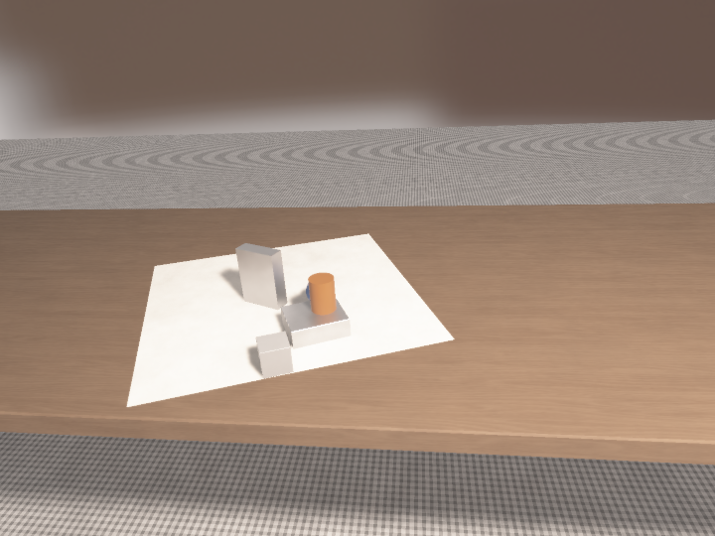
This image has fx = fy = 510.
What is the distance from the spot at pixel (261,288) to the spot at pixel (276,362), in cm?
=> around 16.5 centimeters
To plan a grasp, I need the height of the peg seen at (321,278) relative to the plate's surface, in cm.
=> around 4.5 centimeters
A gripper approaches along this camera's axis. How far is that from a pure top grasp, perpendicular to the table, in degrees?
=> around 64 degrees
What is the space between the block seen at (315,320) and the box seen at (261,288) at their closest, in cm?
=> around 3.4 centimeters
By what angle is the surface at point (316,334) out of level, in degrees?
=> around 90 degrees
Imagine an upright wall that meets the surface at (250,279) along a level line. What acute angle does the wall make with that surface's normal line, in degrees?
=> around 90 degrees
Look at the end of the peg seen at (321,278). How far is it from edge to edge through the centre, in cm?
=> around 3.3 centimeters
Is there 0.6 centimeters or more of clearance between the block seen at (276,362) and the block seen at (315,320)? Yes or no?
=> yes
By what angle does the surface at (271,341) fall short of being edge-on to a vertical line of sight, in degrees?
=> around 90 degrees
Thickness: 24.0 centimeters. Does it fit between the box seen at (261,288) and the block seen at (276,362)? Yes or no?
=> no
